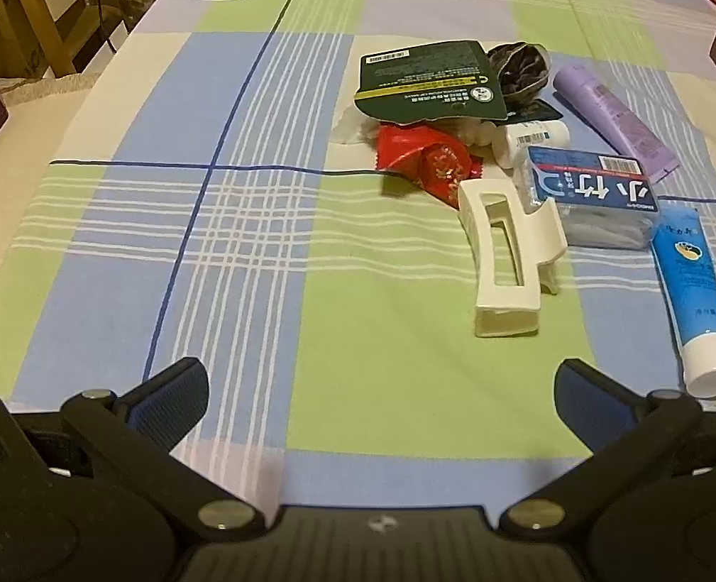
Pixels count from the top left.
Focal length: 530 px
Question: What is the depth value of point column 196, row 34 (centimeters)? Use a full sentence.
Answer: Point column 196, row 34 appears at a camera distance of 41.3 centimetres.

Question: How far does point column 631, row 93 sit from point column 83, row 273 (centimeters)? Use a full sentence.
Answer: The direct distance between point column 83, row 273 and point column 631, row 93 works out to 42.1 centimetres.

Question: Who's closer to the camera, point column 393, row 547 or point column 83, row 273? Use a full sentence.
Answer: Between point column 393, row 547 and point column 83, row 273, the lens is nearest to point column 393, row 547.

